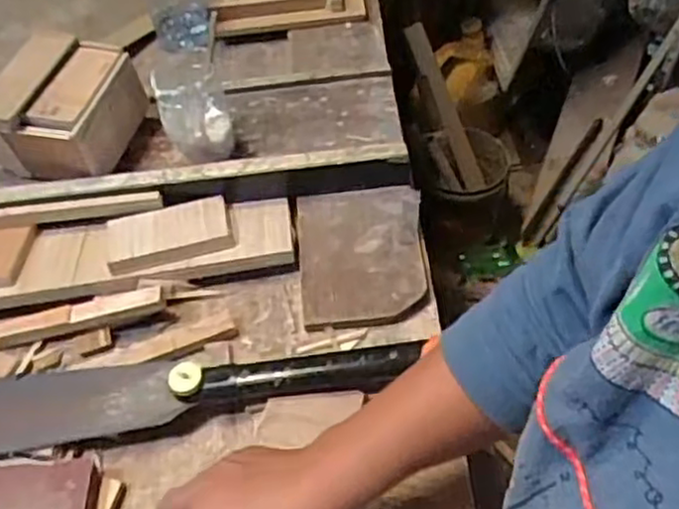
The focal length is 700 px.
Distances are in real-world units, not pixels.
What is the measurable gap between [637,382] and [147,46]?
2.450 feet

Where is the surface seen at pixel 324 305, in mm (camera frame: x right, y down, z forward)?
(-13, 42, 596)

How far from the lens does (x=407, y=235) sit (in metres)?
0.635

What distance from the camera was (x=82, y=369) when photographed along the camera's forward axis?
581 mm

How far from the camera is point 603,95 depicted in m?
1.419

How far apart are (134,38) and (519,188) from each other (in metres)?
0.959

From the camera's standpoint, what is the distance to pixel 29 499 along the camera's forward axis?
1.659ft

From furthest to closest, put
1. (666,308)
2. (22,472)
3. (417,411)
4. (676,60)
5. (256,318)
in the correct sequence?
(676,60) > (256,318) > (22,472) > (417,411) > (666,308)

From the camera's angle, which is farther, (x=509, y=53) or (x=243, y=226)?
(x=509, y=53)

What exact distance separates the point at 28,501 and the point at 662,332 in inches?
17.64

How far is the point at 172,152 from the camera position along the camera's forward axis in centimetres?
69.9

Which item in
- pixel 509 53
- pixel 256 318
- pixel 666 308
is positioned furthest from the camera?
pixel 509 53

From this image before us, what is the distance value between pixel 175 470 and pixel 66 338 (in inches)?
6.20

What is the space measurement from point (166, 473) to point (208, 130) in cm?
30.2

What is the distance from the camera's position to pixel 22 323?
1.944 feet

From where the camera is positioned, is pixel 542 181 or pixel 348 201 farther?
pixel 542 181

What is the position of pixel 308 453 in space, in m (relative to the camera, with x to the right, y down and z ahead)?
(-0.019, 0.122, 0.444)

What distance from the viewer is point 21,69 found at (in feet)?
2.085

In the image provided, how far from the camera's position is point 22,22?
93.5cm

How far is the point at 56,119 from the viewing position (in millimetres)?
622

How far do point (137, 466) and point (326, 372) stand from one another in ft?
0.525

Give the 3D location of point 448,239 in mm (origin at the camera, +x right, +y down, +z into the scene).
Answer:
(212, -31, 1371)

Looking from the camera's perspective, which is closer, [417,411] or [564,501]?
[564,501]
